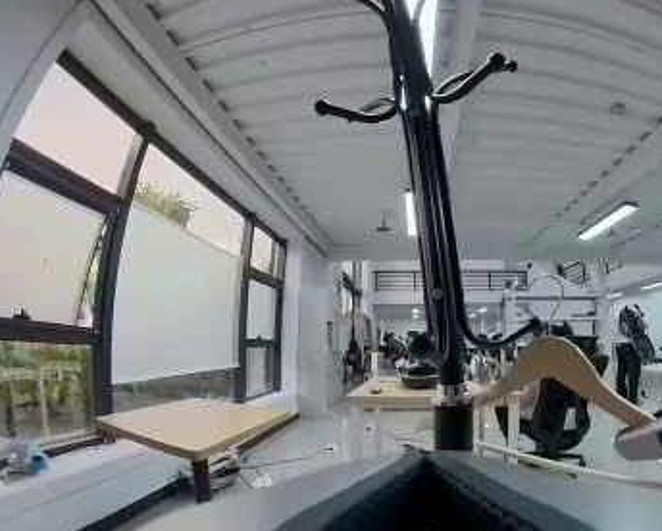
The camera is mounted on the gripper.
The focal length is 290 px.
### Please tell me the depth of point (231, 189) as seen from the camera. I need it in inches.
120.5in

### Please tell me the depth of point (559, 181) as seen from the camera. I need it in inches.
100.4in

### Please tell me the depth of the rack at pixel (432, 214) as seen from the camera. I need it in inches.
13.0in

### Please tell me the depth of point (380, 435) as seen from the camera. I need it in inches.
85.5in

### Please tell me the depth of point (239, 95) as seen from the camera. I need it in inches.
87.0in

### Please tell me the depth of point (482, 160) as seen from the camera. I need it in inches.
101.0in

